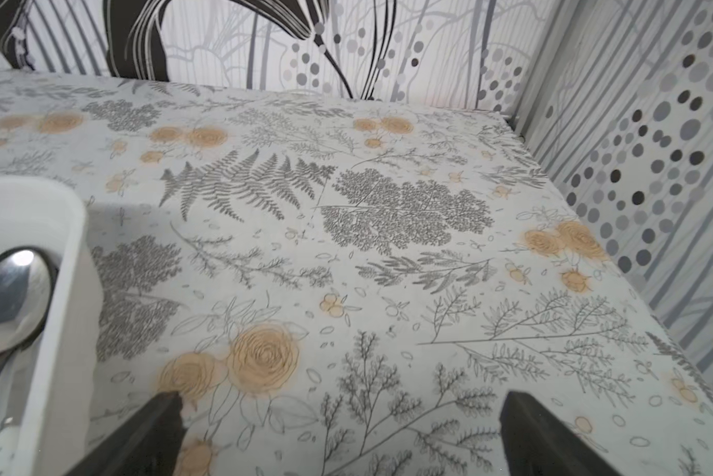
[request] in gripper frame, up/down to the storage box at <76, 234> in meters?
[reply] 0.006 meters up
[request] How far must I push the gripper forward so the fingertips line up with the storage box at <76, 234> in meters?
[reply] 0.078 meters
[request] you're the gripper. is the spoons at <5, 294> less than 0.3 meters from your fingertips? Reply YES or NO.
[reply] YES
